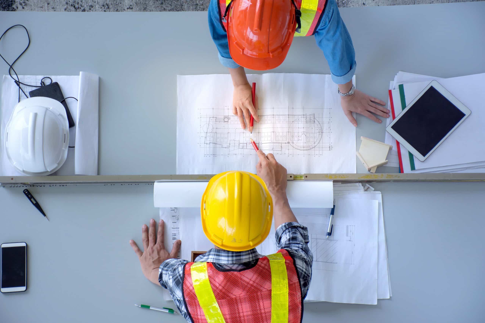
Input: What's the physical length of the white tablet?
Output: 26.1 cm.
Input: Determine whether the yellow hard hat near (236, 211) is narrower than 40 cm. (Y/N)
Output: Y.
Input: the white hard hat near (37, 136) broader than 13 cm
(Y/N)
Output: Y.
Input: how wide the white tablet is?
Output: 18.1 cm.
